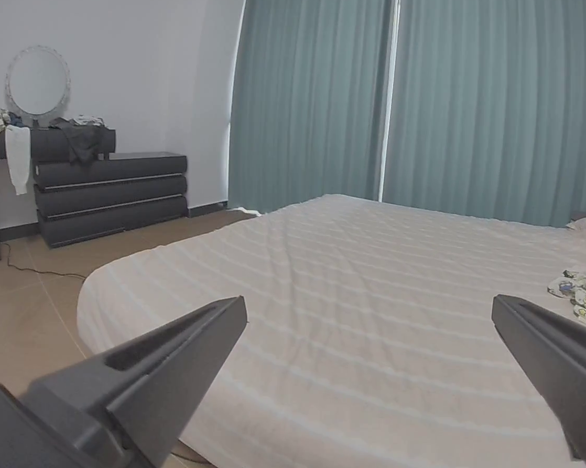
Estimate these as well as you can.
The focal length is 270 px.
The depth of the spot at pixel (242, 85) exceeds that of the spot at pixel (553, 92) by 132 cm.
The depth of the spot at pixel (169, 18) is 190 cm.
The direct distance between the spot at pixel (455, 271) and the spot at pixel (553, 92) works out to 153 cm.
Comparing how far the spot at pixel (455, 271) and the spot at pixel (237, 11) are from the camera, the farther is the spot at pixel (237, 11).
The z-distance from the camera to the spot at pixel (354, 296) is 68 cm.
The camera depth at the spot at pixel (258, 359) is 49 cm.
